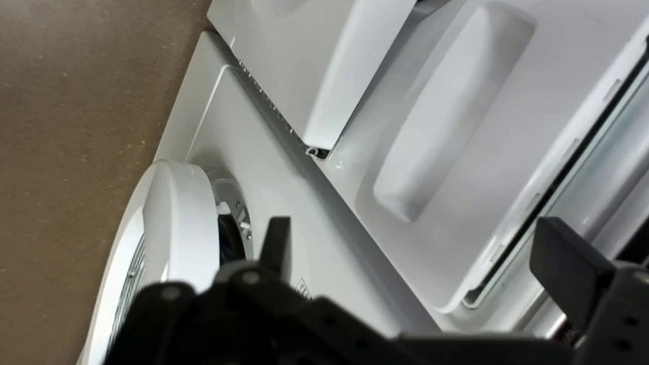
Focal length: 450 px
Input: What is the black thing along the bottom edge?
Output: The gripper
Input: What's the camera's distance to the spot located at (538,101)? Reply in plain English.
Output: I'd estimate 0.183 metres.
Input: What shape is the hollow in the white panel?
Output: It is long with rounded corners.
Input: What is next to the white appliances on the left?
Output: The brown floor is next to the white appliances.
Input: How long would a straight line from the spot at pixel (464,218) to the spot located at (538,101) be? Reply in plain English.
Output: approx 0.058 metres
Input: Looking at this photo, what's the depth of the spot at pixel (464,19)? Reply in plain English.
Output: Maybe 0.224 metres.
